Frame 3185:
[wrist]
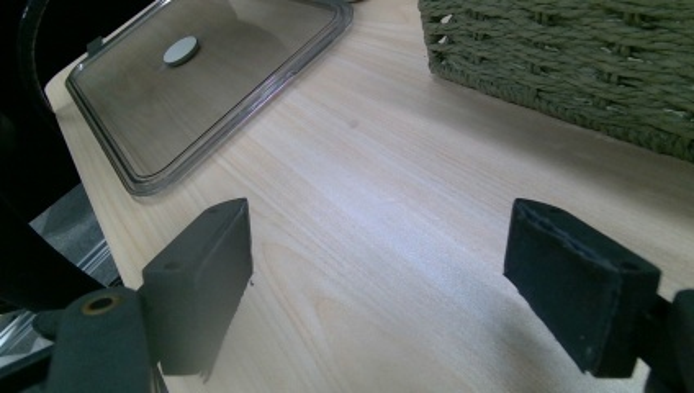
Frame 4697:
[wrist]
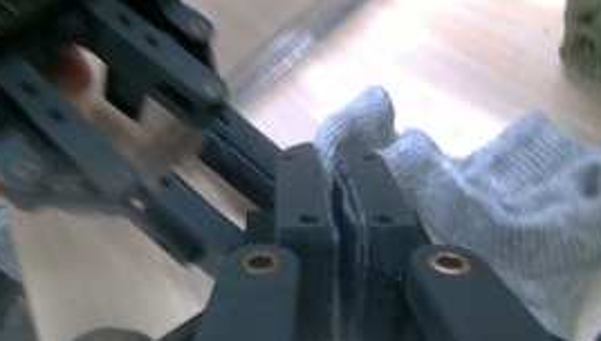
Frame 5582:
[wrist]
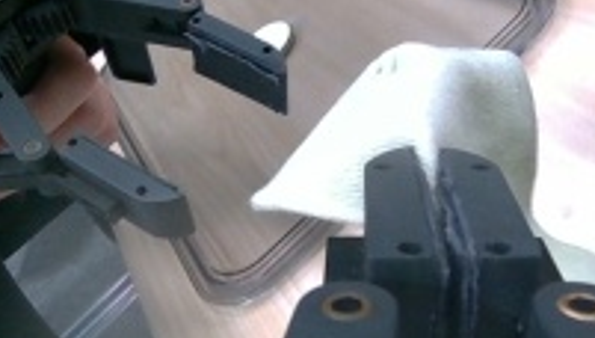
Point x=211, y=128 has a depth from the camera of thirty-six centimetres.
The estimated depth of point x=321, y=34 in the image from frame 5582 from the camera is thirty-six centimetres.
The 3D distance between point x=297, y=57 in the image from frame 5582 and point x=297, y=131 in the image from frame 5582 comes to six centimetres.
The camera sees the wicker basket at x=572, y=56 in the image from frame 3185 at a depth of thirteen centimetres.
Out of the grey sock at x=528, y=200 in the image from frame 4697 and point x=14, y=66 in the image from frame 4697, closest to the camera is the grey sock at x=528, y=200 in the image from frame 4697.
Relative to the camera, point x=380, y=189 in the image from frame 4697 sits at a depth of eight centimetres.
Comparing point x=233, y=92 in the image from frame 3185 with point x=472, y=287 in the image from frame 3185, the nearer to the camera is point x=472, y=287 in the image from frame 3185.
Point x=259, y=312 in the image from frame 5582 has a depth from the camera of twenty-six centimetres.
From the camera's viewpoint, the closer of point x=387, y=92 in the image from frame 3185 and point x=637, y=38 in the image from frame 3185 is point x=637, y=38 in the image from frame 3185.
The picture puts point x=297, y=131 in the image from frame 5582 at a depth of thirty-two centimetres.
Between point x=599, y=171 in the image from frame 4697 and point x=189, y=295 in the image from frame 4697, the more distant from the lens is point x=189, y=295 in the image from frame 4697.
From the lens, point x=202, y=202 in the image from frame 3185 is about twenty-one centimetres away.
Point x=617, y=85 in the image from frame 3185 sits thirteen centimetres from the camera.
